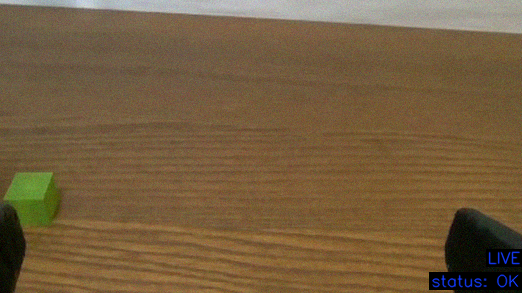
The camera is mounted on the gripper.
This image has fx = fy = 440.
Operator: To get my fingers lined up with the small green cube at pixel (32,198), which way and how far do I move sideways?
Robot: left 13.6cm
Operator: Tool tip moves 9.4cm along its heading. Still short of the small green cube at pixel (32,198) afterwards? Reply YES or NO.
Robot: YES
